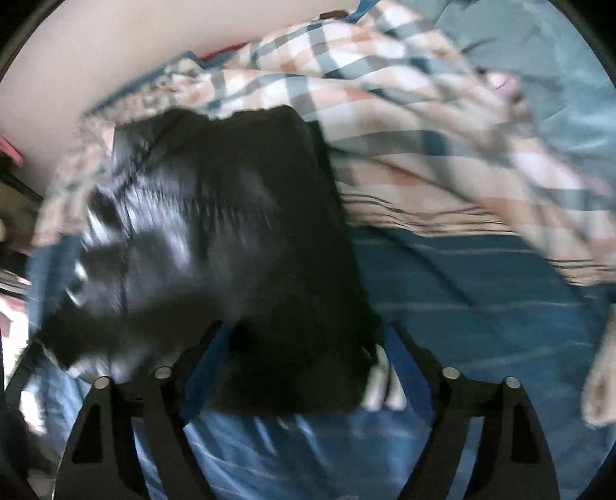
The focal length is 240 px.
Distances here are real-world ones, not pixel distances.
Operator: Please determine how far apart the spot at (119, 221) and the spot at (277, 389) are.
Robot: 16.3 cm
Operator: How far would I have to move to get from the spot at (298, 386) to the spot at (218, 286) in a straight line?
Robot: 6.6 cm
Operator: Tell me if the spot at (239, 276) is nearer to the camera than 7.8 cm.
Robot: No
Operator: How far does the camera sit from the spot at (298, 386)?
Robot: 10.5 cm
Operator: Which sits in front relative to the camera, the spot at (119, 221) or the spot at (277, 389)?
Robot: The spot at (277, 389)
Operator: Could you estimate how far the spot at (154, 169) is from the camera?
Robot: 12.9 cm
